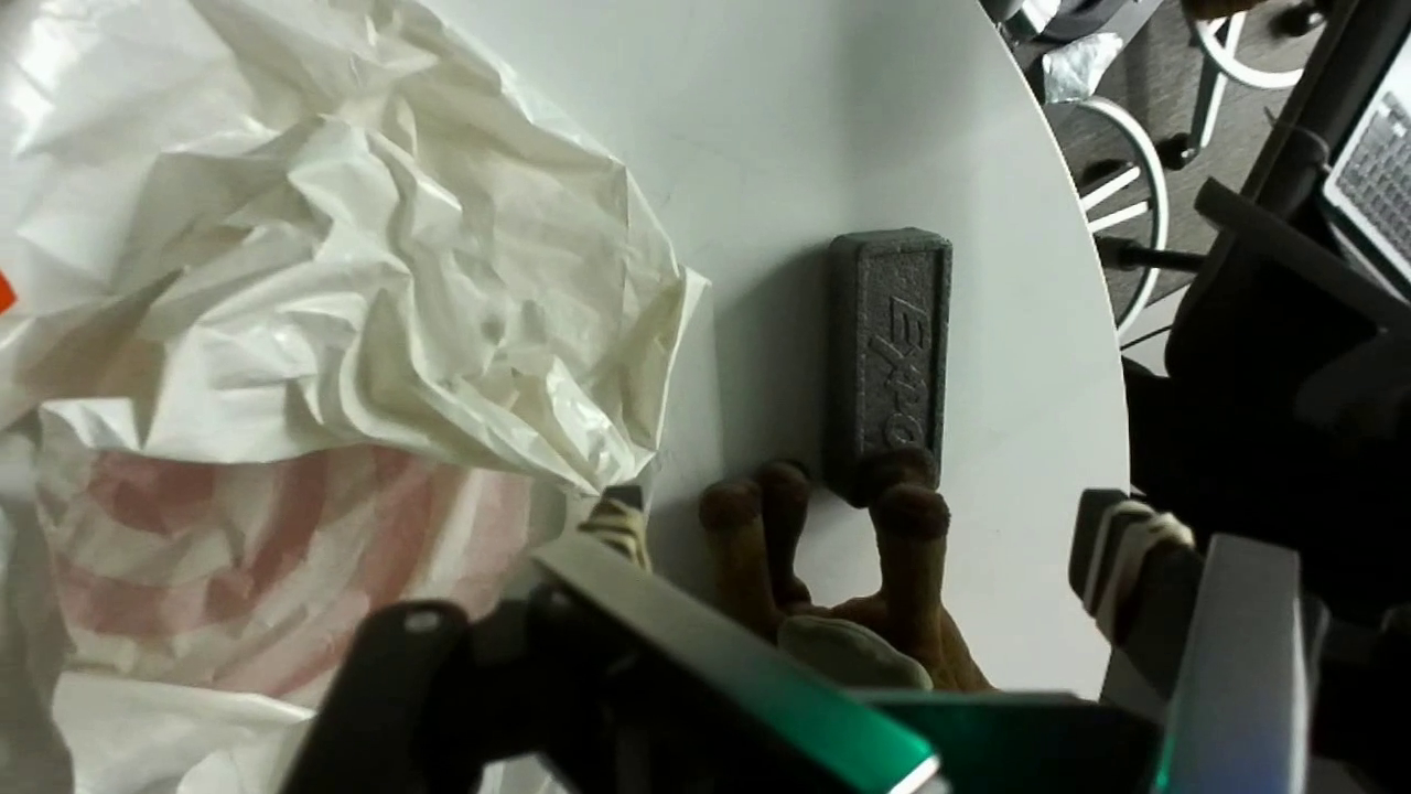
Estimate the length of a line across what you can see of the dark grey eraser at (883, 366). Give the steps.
Real size ~ 5.5 cm
Opposite edges: (826, 365), (945, 369)
Size in pixels = sqrt((945 - 826)**2 + (369 - 365)**2) = 119 px
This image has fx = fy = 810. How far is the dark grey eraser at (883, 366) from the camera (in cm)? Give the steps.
Depth = focal length * real size / size in pixels = 810 * 5.5 / 119 = 37.4 cm
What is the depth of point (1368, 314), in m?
0.689
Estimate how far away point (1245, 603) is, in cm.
11.2
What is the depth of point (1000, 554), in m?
0.459
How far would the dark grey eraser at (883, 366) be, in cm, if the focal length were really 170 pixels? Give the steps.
Depth = focal length * real size / size in pixels = 170 * 5.5 / 119 = 7.9 cm
